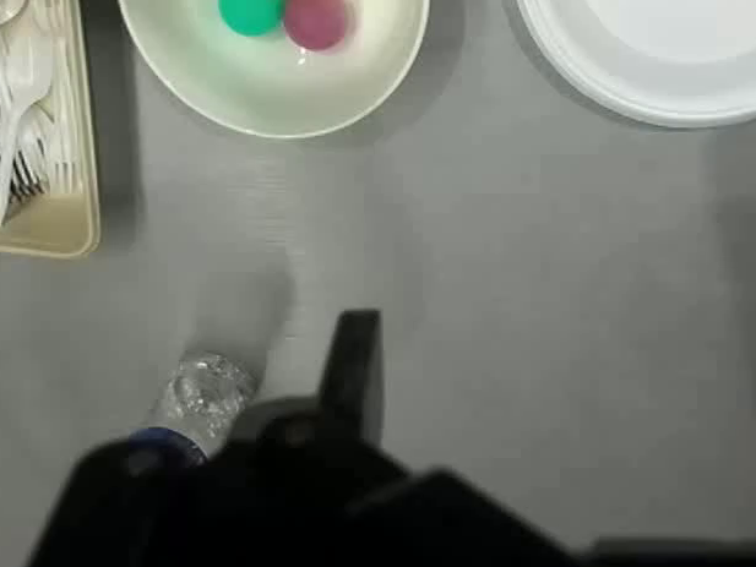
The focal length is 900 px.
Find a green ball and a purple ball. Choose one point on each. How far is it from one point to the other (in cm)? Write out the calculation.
Green ball: pixel (253, 3), depth: about 52.9 cm
Purple ball: pixel (320, 17), depth: about 53.1 cm
Offset across the image: about 4.0 cm
Depth offset = 53.1 - 52.9 = 0.2 cm
Total distance = sqrt(offset across the image^2 + depth offset^2) = sqrt(4.0^2 + 0.2^2) = 4.0 cm
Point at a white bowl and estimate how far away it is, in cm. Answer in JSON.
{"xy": [272, 99], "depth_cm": 55.4}
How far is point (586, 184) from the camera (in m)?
0.605
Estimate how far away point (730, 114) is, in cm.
54.7
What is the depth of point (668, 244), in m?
0.617
